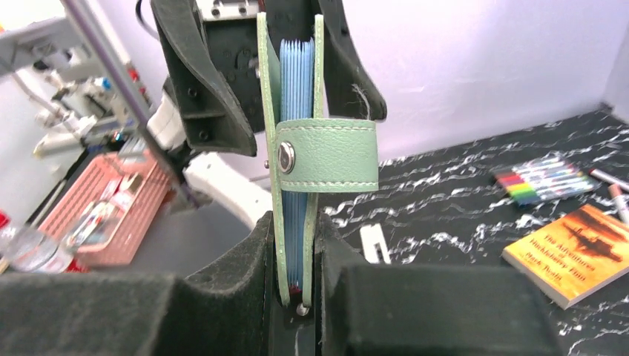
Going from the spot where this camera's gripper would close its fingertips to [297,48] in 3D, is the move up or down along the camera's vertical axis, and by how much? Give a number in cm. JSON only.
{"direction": "up", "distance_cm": 6.6}

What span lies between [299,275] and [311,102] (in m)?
0.07

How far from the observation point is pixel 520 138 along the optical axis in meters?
0.73

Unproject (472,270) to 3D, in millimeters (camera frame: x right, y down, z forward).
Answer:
(17, 9, 34)

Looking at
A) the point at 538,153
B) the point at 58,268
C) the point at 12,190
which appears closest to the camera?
the point at 58,268

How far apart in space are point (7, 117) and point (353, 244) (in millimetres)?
2731

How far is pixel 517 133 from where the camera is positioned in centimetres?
74.4

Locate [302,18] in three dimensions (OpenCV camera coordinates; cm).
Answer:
(-1.0, -12.7, 24.9)

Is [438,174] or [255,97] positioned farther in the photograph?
[438,174]

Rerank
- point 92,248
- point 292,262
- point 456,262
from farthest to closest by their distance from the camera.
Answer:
point 92,248, point 456,262, point 292,262

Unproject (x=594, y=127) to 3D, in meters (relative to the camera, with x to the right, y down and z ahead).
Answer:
(0.622, -0.120, 0.707)

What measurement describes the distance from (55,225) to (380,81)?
2.558 feet

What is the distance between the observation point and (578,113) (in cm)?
75.6

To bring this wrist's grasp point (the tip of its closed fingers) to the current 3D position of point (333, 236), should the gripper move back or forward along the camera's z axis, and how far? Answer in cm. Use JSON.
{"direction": "back", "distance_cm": 4.1}

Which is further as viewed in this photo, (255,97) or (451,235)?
(451,235)

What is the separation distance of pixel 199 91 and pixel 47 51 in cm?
76.3

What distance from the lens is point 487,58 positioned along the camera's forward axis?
68.3 centimetres

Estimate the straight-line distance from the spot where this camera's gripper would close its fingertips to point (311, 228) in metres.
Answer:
0.03

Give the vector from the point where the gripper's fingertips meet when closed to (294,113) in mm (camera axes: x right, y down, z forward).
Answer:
(0, -42, -32)

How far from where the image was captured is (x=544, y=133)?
28.52 inches

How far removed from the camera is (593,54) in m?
0.71

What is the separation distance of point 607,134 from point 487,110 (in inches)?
9.41

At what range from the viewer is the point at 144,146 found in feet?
3.00

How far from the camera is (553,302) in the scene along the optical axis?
1.453 feet

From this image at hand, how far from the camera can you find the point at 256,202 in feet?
1.65

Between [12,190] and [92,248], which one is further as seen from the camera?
[12,190]

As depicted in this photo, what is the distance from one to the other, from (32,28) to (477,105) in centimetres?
98.4
